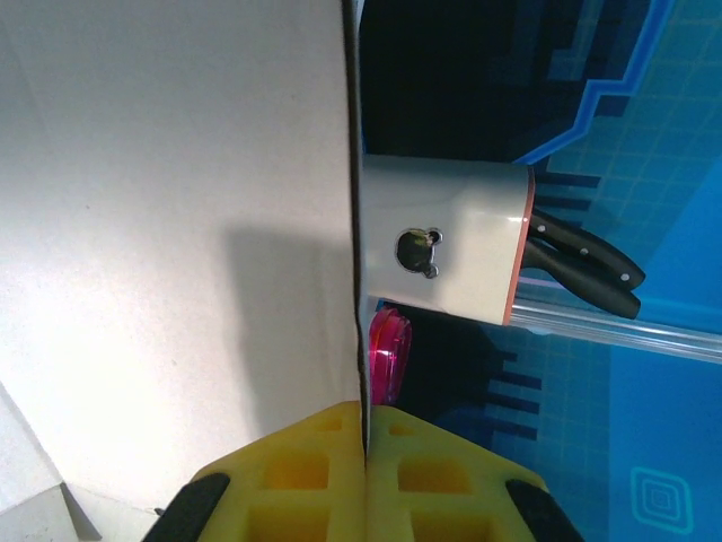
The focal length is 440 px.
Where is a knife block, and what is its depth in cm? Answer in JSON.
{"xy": [445, 223], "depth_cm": 35.8}
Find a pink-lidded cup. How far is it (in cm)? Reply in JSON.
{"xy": [389, 326], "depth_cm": 38.2}
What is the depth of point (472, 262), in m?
0.362
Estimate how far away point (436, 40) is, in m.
0.461
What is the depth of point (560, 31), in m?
0.420
